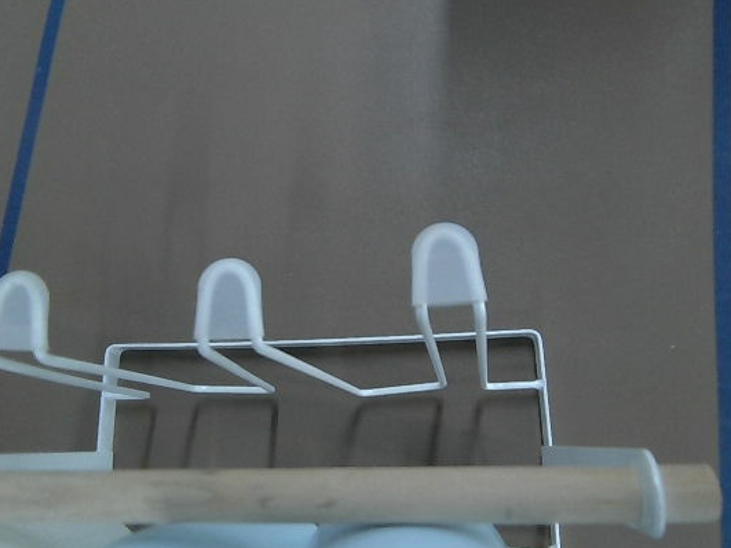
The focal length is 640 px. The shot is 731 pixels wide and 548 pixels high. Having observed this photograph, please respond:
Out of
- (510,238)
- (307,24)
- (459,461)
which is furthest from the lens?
(307,24)

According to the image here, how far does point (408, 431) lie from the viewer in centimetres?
32.2

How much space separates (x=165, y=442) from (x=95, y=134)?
190 millimetres

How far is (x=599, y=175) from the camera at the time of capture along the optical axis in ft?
1.126

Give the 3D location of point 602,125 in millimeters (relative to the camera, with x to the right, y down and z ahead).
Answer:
(129, -81, 349)

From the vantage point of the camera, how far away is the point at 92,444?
0.339 meters

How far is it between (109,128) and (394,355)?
220mm

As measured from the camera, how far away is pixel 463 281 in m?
0.181

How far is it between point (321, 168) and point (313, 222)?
32 millimetres

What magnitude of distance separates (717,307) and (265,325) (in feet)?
0.764

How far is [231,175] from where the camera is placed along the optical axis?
368 millimetres

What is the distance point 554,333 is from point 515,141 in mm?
108

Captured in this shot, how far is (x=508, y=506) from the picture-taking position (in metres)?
0.147

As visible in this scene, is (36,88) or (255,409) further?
(36,88)

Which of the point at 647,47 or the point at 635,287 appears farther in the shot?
the point at 647,47

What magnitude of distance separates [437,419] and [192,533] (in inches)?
6.55

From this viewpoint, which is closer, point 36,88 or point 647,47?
point 647,47

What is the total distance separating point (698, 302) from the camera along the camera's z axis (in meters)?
0.322

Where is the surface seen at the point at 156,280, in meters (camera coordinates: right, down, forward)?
(-0.118, 0.004, 0.358)

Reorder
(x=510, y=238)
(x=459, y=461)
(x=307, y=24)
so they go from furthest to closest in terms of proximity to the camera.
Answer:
(x=307, y=24) → (x=510, y=238) → (x=459, y=461)

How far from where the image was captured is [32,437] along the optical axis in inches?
13.53

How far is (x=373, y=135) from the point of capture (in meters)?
0.364

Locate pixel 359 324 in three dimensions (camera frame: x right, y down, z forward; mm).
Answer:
(-3, 27, 338)
